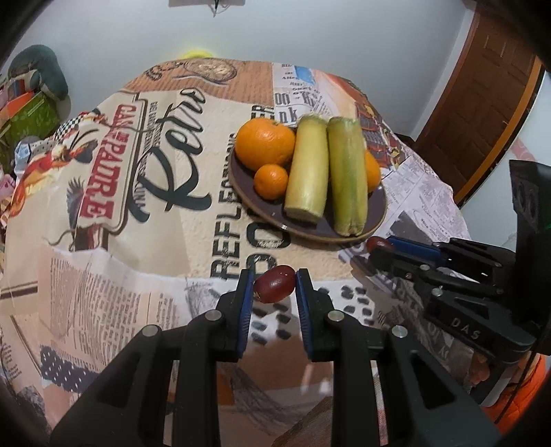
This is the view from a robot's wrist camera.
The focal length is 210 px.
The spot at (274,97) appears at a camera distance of 0.389 m.
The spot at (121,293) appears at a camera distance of 0.122 m.
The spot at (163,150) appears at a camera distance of 0.221 m.
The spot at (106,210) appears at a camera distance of 0.163 m.
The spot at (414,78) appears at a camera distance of 1.246 m.
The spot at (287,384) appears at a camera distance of 0.114 m.
